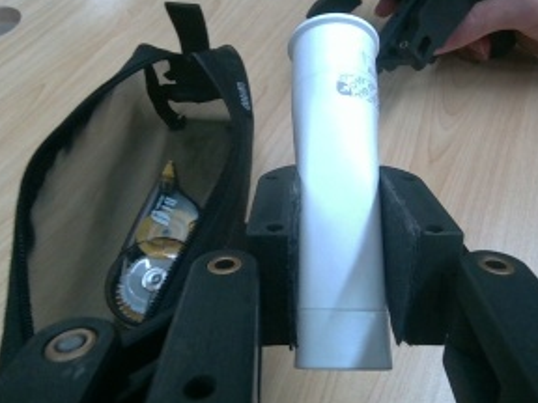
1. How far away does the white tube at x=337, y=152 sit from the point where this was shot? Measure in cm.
10.0
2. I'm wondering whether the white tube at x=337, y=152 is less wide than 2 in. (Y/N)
Y.
